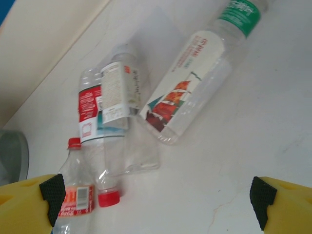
The off-center distance of the green-capped bottle at (195,73) from the gripper centerline is 0.039 metres right.
The approach-axis offset between the TCP and the green-capped bottle at (195,73) is 0.129 metres.
Measured in the wrist cam image, the green-capped bottle at (195,73)'s vertical distance from the end effector's aim line is 0.023 metres up.
